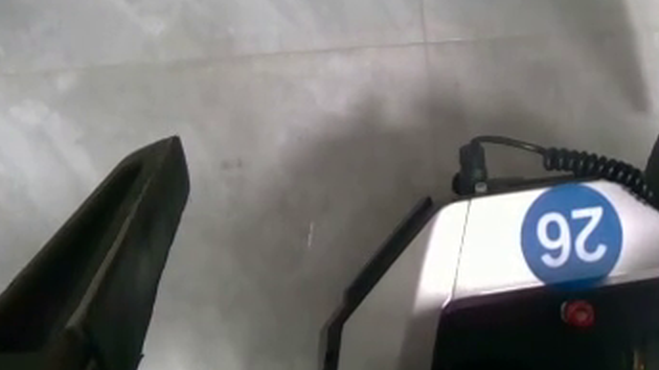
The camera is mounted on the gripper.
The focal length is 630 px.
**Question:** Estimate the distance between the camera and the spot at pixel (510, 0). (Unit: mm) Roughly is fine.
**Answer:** 806 millimeters

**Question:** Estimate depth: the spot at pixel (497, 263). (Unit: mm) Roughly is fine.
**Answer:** 553 millimeters

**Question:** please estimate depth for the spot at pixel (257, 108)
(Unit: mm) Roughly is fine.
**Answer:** 779 millimeters

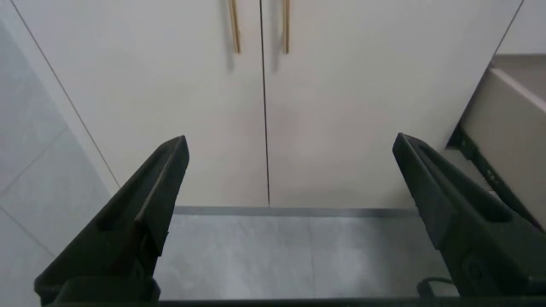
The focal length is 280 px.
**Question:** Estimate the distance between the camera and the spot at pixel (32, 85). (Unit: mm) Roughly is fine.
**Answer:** 509 millimeters

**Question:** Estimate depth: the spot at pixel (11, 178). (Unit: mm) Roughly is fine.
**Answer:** 475 millimeters

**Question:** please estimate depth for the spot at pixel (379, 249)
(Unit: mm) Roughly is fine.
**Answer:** 797 millimeters

